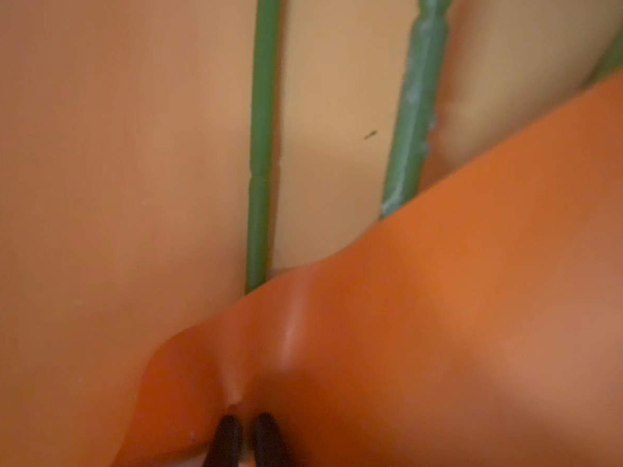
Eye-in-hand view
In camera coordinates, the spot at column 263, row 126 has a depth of 0.081 metres.
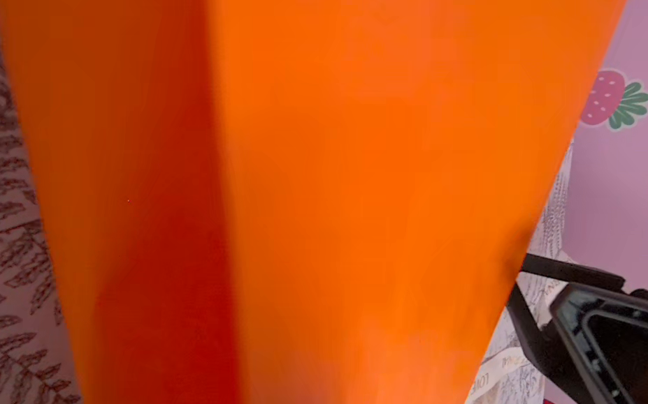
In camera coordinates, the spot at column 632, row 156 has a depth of 0.639 metres.
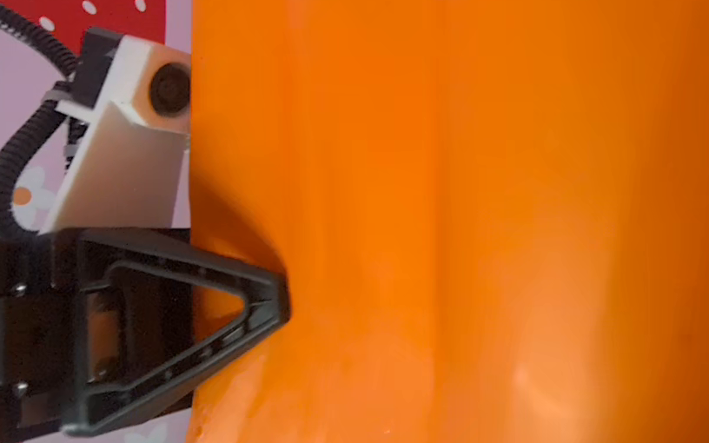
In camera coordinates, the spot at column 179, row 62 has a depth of 0.261 metres.
